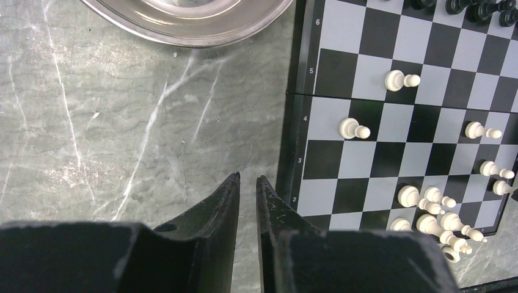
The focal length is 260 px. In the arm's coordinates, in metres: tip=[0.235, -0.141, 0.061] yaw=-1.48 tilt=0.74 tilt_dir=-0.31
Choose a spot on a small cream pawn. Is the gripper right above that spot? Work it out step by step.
Small cream pawn: pixel (475, 130)
Going straight down, the gripper lands at: (226, 157)
Gap right in the picture ~ 0.226 m
Gap up in the picture ~ 0.016 m
Picture right, in the arm's axes = (cos(yaw), sin(yaw)) = (cos(-1.48), sin(-1.48)) = (0.091, -0.996)
Picture up, in the arm's axes = (-sin(yaw), cos(yaw)) = (0.996, 0.091)
Move = gap right * picture right + gap up * picture up = 0.226 * (0.091, -0.996) + 0.016 * (0.996, 0.091) = (0.037, -0.224) m
New position = tip + move = (0.235, -0.141) + (0.037, -0.224) = (0.272, -0.365) m
Length of the move = sqrt(0.037**2 + (-0.224)**2) = 0.227 m
Lined up (within 0.02 m)? 0.227 >= 0.02, so no
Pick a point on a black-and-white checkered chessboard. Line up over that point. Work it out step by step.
Black-and-white checkered chessboard: pixel (369, 38)
Going straight down, the gripper lands at: (226, 157)
Gap right in the picture ~ 0.101 m
Gap up in the picture ~ 0.087 m
Picture right, in the arm's axes = (cos(yaw), sin(yaw)) = (cos(-1.48), sin(-1.48)) = (0.091, -0.996)
Picture up, in the arm's axes = (-sin(yaw), cos(yaw)) = (0.996, 0.091)
Move = gap right * picture right + gap up * picture up = 0.101 * (0.091, -0.996) + 0.087 * (0.996, 0.091) = (0.096, -0.093) m
New position = tip + move = (0.235, -0.141) + (0.096, -0.093) = (0.331, -0.234) m
Length of the move = sqrt(0.096**2 + (-0.093)**2) = 0.134 m
Lined up before the move (within 0.02 m)? 0.134 >= 0.02, so no
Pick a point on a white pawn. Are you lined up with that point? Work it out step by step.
White pawn: pixel (396, 79)
Going straight down, the gripper lands at: (226, 157)
Gap right in the picture ~ 0.124 m
Gap up in the picture ~ 0.058 m
Picture right, in the arm's axes = (cos(yaw), sin(yaw)) = (cos(-1.48), sin(-1.48)) = (0.091, -0.996)
Picture up, in the arm's axes = (-sin(yaw), cos(yaw)) = (0.996, 0.091)
Move = gap right * picture right + gap up * picture up = 0.124 * (0.091, -0.996) + 0.058 * (0.996, 0.091) = (0.069, -0.118) m
New position = tip + move = (0.235, -0.141) + (0.069, -0.118) = (0.304, -0.259) m
Length of the move = sqrt(0.069**2 + (-0.118)**2) = 0.137 m
Lined up (within 0.02 m)? 0.137 >= 0.02, so no
